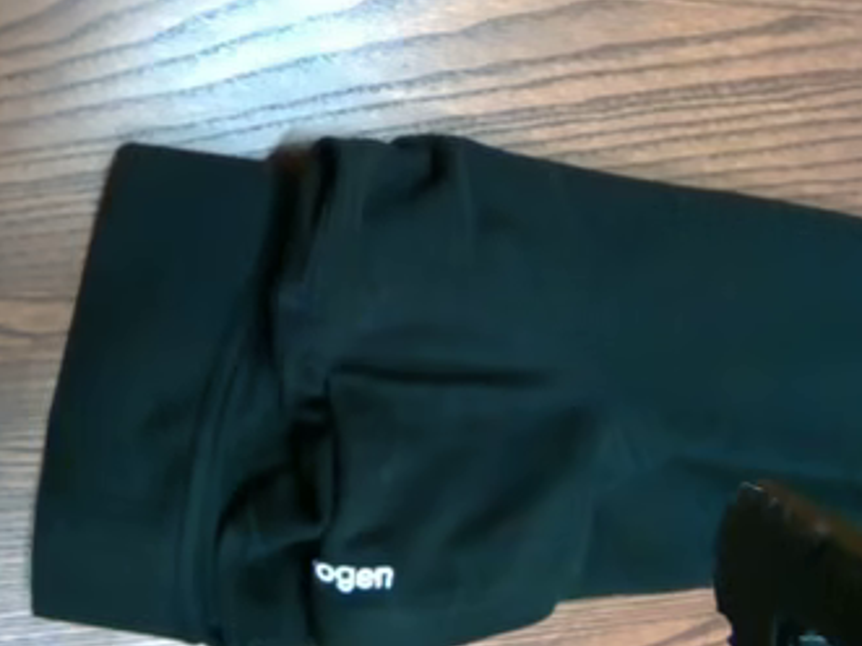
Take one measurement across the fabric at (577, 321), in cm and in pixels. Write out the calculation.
True span ≈ 18.6 cm
Edge pixels: (573, 171), (585, 595)
Span in pixels = √((585 - 573)² + (595 - 171)²) = 424 px
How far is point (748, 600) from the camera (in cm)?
8.9
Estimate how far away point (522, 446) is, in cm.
34.3
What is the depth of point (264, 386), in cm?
32.0
